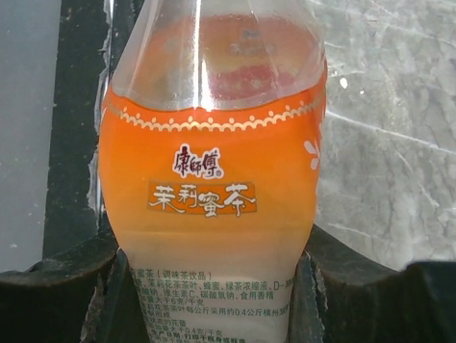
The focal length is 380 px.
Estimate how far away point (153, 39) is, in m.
0.088
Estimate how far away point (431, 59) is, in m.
0.274
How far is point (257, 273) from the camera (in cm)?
7.1
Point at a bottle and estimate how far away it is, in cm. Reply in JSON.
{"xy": [214, 106], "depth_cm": 8.0}
